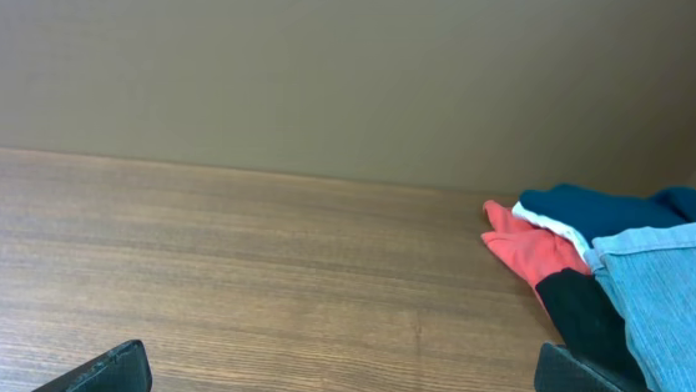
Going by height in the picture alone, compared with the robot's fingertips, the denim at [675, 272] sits higher.
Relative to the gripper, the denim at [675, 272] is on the right.
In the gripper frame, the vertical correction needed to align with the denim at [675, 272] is 126 millimeters down.
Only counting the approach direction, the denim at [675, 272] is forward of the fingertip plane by 235 millimeters.
